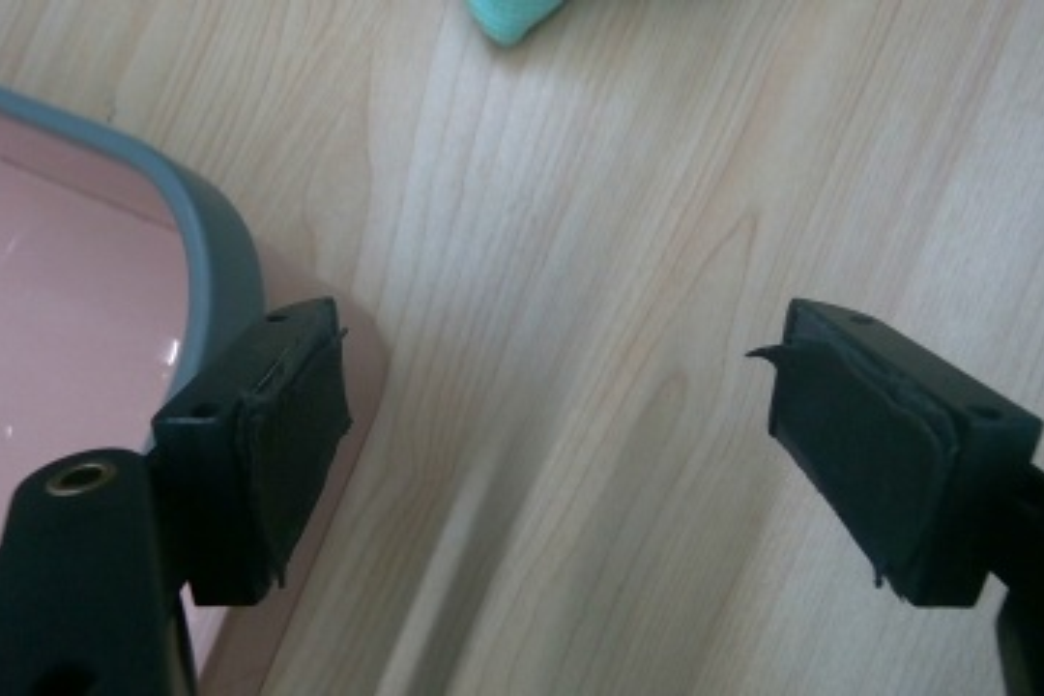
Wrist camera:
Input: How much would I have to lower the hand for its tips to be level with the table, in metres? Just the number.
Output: 0.07
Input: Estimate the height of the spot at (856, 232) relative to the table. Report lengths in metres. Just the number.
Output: 0.00
